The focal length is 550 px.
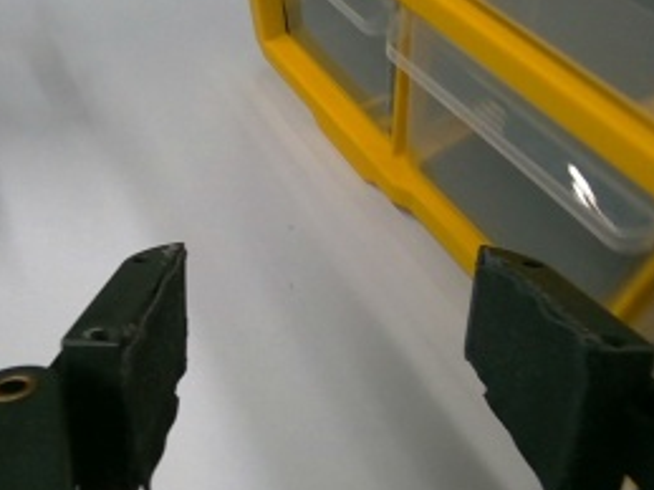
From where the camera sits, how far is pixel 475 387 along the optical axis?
0.236 meters

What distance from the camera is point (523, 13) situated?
0.165 meters

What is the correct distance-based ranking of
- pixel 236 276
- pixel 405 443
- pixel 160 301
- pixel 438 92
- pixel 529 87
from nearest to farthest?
pixel 160 301 < pixel 529 87 < pixel 438 92 < pixel 405 443 < pixel 236 276

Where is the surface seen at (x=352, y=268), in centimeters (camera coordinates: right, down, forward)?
(1.2, 1.2, 27.3)

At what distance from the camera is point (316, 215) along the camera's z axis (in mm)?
292

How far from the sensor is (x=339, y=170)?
1.016ft

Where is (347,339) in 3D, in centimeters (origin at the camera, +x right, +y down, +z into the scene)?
(0.9, 4.3, 25.2)

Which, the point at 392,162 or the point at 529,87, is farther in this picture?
the point at 392,162

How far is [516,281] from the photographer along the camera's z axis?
9.1 cm

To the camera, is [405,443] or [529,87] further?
[405,443]

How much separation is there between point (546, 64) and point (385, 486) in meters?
0.160

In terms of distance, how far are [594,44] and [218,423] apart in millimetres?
193

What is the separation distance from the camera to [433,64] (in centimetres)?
20.0

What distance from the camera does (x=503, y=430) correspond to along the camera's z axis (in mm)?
226

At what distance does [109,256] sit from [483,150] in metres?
0.195

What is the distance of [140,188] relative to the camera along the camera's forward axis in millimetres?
313

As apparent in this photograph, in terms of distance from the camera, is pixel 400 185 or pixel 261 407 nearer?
pixel 261 407

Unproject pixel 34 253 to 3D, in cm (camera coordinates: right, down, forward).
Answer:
(-16.4, 0.5, 29.2)

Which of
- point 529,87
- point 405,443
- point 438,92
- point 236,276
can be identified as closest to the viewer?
point 529,87

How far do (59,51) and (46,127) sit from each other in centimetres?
8.4

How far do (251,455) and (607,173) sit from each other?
0.545 ft

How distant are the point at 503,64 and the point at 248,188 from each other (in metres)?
0.169

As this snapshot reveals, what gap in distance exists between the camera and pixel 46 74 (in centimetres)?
38.3
